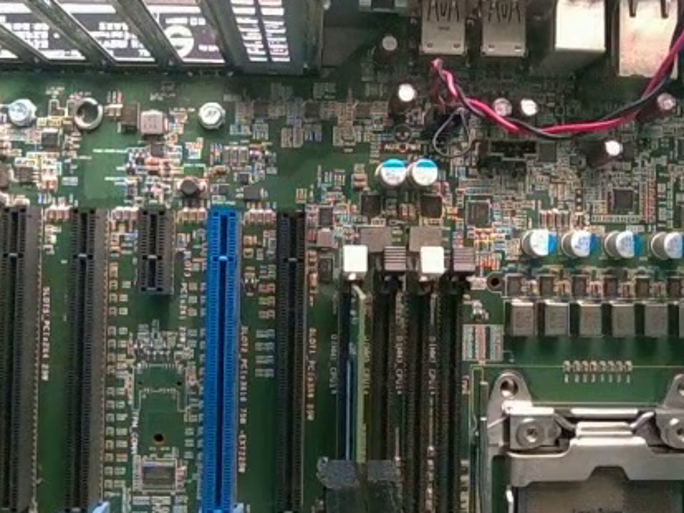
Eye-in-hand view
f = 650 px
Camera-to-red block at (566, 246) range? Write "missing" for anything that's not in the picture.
missing
I want to know how far the motherboard at (146, 389) is from the camera. Write "missing" for anything that's not in the picture.
around 20.2 centimeters
